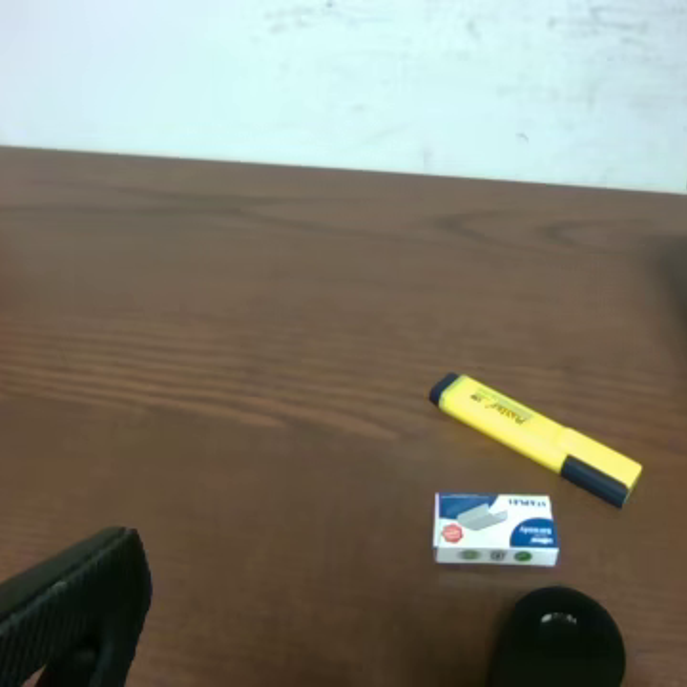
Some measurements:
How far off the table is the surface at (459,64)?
10.4 cm

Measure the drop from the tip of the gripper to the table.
15.7 cm

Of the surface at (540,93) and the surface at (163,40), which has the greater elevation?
the surface at (163,40)

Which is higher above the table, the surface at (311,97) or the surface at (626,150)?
the surface at (311,97)

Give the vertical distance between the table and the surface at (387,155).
1.6 cm

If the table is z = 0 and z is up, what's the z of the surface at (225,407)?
0.0 cm

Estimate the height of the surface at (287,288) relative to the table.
0.0 cm

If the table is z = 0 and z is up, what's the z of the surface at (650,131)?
5.7 cm

